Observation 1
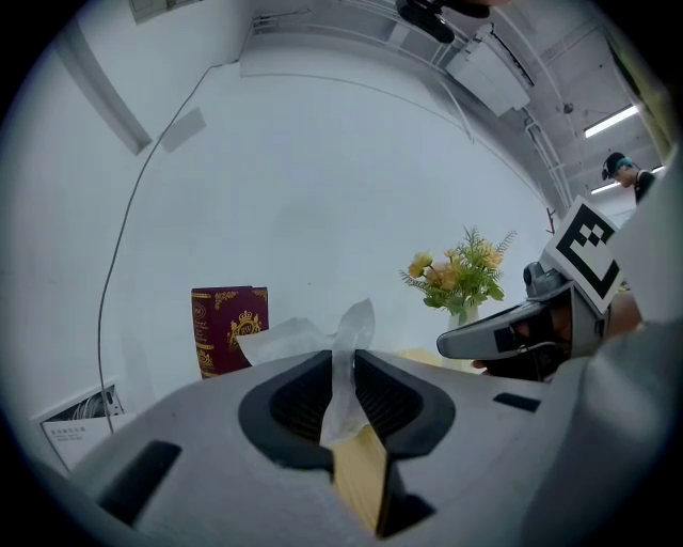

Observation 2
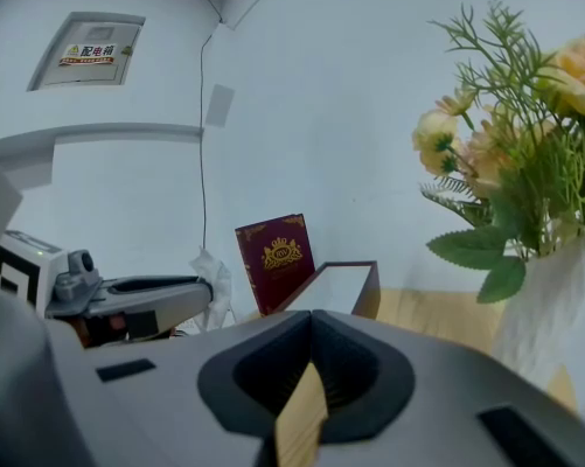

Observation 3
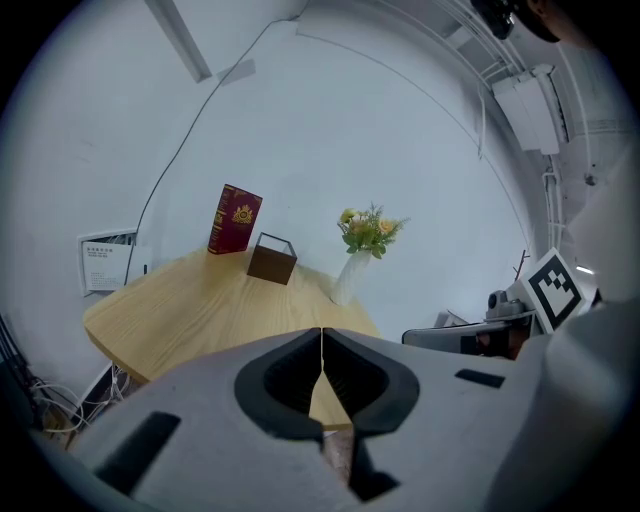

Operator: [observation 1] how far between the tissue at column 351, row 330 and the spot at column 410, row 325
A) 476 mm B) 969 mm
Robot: A
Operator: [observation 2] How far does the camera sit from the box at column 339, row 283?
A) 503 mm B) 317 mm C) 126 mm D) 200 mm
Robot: B
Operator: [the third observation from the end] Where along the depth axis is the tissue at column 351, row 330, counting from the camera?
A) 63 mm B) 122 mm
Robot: B
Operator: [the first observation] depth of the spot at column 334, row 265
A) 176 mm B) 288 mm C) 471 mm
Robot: C
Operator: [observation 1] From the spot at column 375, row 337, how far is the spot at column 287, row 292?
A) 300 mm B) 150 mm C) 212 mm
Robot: A
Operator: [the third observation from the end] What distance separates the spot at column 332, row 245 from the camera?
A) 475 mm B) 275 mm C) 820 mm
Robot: A
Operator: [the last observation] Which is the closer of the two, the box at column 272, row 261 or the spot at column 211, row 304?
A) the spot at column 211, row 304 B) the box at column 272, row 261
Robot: A
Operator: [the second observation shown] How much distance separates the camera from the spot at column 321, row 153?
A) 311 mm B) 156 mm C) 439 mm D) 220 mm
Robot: C
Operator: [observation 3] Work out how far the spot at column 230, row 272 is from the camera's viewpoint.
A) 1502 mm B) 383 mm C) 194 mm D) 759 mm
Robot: B
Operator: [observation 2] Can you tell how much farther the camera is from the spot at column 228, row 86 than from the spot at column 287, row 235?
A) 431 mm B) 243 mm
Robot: B
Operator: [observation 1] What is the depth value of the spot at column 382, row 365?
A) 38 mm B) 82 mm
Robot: B
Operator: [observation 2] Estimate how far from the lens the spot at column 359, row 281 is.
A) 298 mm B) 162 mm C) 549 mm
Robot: A
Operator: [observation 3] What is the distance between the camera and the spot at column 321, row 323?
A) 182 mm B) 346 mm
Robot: B
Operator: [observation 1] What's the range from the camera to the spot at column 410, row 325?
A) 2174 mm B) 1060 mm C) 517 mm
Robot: C
